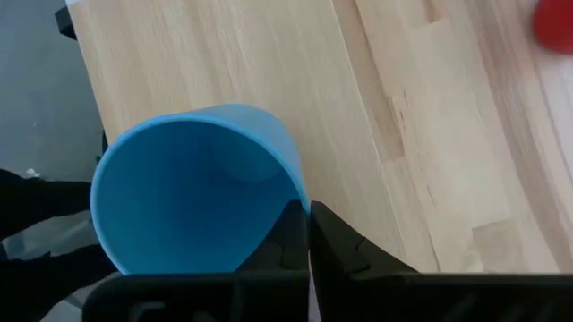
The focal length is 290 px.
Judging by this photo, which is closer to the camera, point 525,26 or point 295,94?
point 295,94

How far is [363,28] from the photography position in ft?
1.144

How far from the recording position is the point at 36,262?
73.2cm

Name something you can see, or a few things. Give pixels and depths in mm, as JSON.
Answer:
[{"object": "cup wall", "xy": [193, 193], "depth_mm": 167}]

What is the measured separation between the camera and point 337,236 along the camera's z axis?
0.077 meters

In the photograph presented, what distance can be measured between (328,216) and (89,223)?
125.8cm

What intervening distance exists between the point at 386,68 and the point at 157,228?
0.313 meters

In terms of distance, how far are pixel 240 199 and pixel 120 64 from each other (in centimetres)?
15.3

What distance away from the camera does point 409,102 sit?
344 millimetres

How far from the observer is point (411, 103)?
0.344 m

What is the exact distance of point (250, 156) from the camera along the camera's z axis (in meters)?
0.189

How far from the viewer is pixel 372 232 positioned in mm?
210

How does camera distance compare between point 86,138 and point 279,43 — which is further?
point 86,138

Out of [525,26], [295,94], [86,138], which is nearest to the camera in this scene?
[295,94]

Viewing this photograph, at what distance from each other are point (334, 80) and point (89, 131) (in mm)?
1314

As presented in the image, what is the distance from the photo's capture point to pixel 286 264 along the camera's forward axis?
0.062 m

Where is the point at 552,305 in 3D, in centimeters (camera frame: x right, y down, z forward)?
(3.4, 1.8, 3.7)

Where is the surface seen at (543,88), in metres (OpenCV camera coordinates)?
(0.291, -0.084, 0.325)
